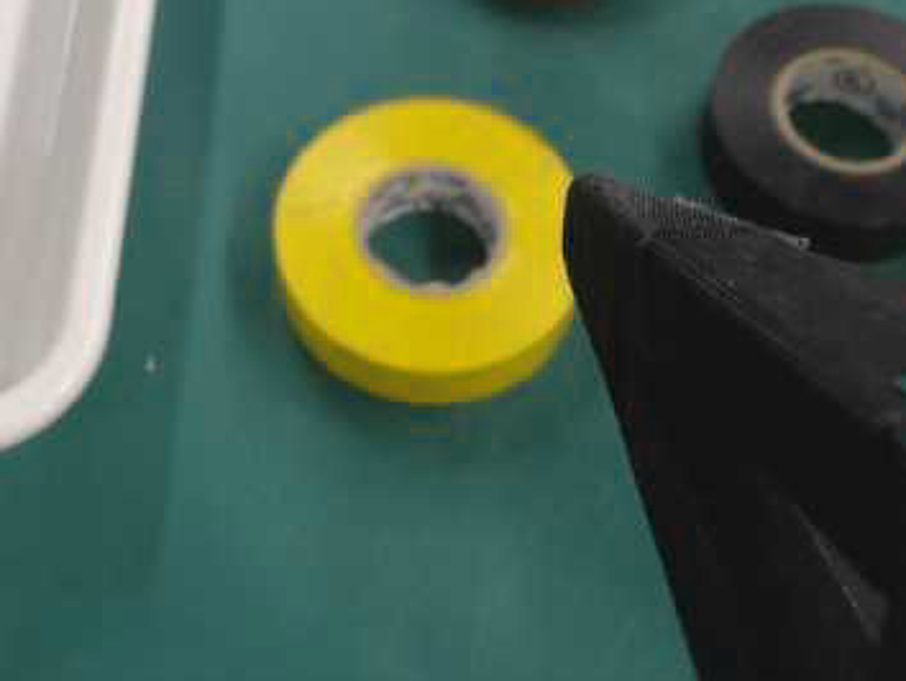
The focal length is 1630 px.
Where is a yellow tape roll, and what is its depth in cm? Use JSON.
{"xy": [408, 341], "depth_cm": 37.1}
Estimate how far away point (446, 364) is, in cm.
36.8
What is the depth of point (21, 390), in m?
0.342
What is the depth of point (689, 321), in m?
0.130
